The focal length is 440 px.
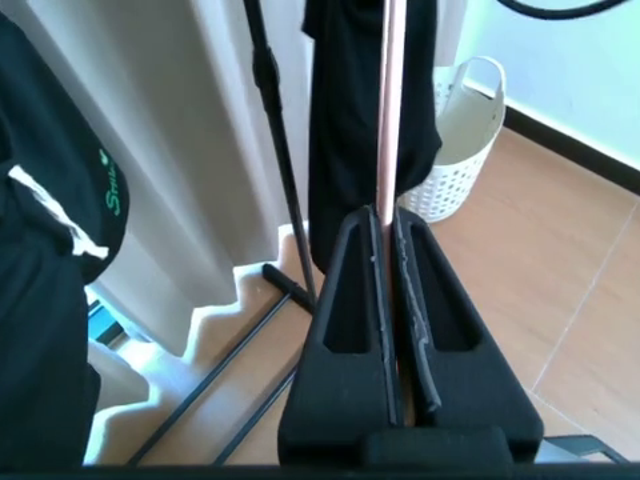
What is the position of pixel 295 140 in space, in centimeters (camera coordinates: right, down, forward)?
(-6.0, -25.1, 111.2)

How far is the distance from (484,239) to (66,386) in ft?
3.951

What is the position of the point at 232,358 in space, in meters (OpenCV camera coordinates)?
(-0.235, 0.319, 1.209)

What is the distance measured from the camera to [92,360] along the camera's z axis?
0.946 meters

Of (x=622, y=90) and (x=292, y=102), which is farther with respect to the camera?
(x=622, y=90)

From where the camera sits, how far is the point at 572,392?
1.089m

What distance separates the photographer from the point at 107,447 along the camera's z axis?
1119 mm

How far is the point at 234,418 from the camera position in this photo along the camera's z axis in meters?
1.132

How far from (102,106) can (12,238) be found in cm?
32.5

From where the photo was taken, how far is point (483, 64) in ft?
4.254

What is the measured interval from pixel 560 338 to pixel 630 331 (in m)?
0.198

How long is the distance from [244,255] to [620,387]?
42.10 inches

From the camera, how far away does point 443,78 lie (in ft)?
4.367

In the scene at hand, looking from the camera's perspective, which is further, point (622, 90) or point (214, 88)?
point (622, 90)

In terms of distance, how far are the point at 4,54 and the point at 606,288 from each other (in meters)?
1.436

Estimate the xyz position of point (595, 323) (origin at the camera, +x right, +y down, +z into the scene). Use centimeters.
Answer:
(77.6, 23.5, 118.1)

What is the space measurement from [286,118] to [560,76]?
0.931 meters

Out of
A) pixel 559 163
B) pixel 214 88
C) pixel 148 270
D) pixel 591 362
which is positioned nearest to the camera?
pixel 214 88

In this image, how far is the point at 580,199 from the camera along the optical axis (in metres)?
1.415

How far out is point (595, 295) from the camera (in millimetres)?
1225

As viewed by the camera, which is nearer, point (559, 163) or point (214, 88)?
point (214, 88)

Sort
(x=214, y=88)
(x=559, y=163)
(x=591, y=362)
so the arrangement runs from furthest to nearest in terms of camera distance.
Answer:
(x=559, y=163) → (x=591, y=362) → (x=214, y=88)

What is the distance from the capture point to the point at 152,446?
3.637 feet
